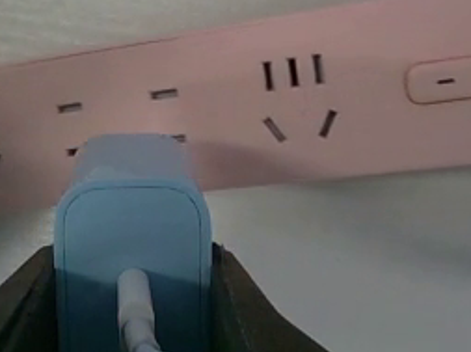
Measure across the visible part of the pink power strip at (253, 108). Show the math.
Physical size ≈ 4.3 cm
Edges: (242, 25), (263, 183)
Size in the image = √((263 − 242)² + (183 − 25)²) = 159 px
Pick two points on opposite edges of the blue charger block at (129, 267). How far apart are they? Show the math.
Physical size ≈ 2.7 cm
Edges: (56, 267), (211, 267)
Size in the image = 211 − 56 = 155 px
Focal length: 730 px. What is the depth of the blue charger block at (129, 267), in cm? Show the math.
Depth = focal length × physical size / size in the image = 730 × 2.7 / 155 = 12.7 cm
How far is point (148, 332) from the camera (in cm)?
9.8
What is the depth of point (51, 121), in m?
0.210
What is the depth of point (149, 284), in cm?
12.0
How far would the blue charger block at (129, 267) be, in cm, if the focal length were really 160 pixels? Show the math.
Depth = focal length × physical size / size in the image = 160 × 2.7 / 155 = 2.8 cm
